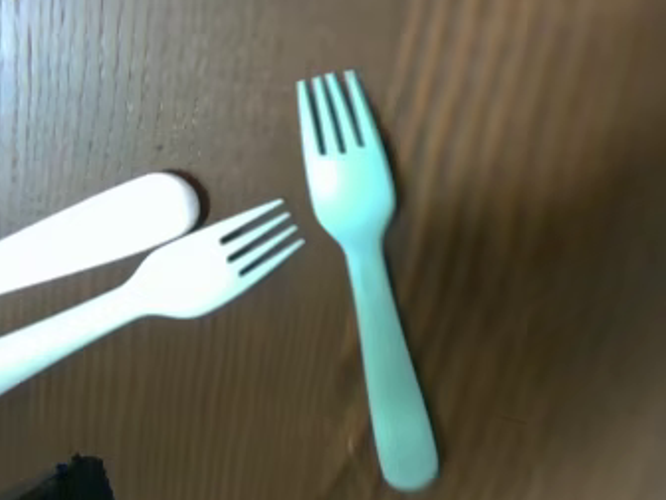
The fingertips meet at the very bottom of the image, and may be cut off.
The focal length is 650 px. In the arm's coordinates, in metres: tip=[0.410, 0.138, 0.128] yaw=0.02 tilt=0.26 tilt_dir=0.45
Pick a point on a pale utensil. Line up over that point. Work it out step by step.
Pale utensil: pixel (345, 157)
Where the gripper would land: (309, 229)
Gap right in the image ≈ 0.013 m
Gap up in the image ≈ 0.026 m
Image right, in the arm's axes = (cos(yaw), sin(yaw)) = (cos(0.02), sin(0.02)) = (1.000, 0.020)
Image up, in the arm's axes = (-sin(yaw), cos(yaw)) = (-0.020, 1.000)
Move = gap right * image right + gap up * image up = 0.013 * (1.000, 0.020) + 0.026 * (-0.020, 1.000) = (0.012, 0.026) m
Goal = tip + move = (0.410, 0.138) + (0.012, 0.026) = (0.422, 0.164) m
Length of the move = sqrt(0.012^2 + 0.026^2) = 0.029 m
Lined up before moving (within 0.02 m)? 0.029 >= 0.02, so no
